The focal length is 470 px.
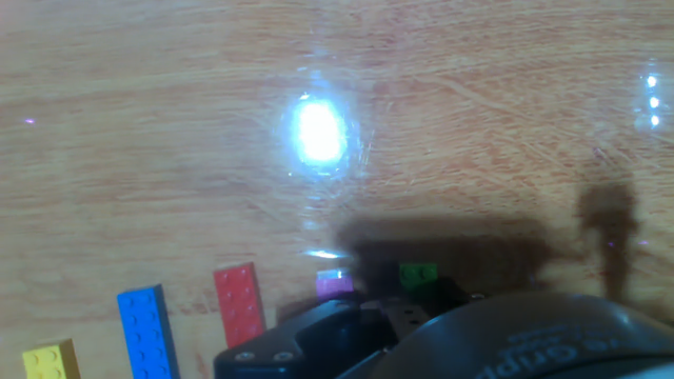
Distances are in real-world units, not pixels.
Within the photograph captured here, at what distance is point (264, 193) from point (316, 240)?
0.03 metres

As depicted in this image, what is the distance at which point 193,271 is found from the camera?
8.53 inches

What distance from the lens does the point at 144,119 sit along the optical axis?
0.21 m

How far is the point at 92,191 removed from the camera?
0.21m

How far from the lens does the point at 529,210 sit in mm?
219

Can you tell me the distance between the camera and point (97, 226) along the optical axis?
215mm

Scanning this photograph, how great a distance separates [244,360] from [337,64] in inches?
5.68

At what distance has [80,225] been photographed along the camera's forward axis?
8.46 inches

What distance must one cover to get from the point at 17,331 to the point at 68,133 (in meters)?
0.09

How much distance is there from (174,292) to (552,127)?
188 millimetres

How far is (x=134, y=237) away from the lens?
0.22m

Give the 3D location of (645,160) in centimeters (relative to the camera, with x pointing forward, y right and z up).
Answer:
(22.0, 13.8, 1.4)

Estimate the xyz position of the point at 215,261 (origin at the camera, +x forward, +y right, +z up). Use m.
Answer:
(0.217, -0.058, -0.032)

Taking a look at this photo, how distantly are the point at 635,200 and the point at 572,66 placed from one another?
0.223ft

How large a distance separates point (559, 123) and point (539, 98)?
1.5 centimetres

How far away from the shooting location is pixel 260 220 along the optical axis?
0.22 m

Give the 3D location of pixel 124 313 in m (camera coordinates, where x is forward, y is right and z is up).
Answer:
(0.207, -0.095, -0.053)

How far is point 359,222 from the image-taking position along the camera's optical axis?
0.714 ft
